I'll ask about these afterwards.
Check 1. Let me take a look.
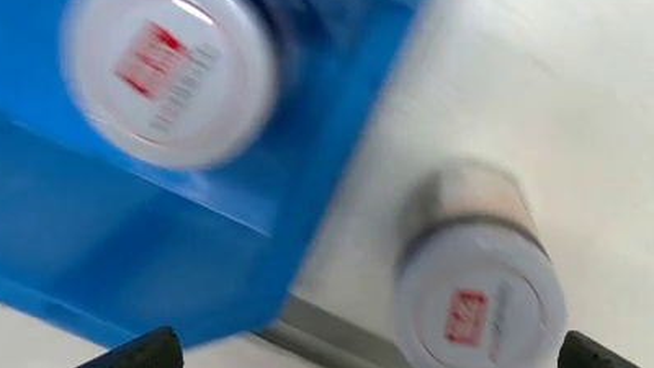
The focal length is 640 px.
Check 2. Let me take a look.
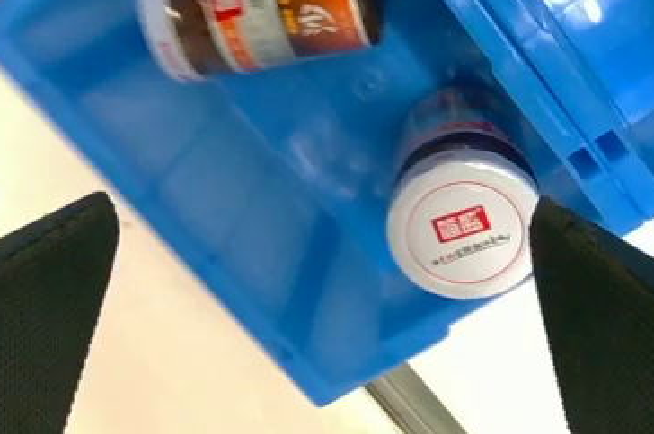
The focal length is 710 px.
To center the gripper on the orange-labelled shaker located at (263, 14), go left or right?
left
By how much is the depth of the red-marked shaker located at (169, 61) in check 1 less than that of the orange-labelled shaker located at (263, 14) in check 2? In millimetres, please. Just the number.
93
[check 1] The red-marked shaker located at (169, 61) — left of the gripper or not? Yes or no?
yes
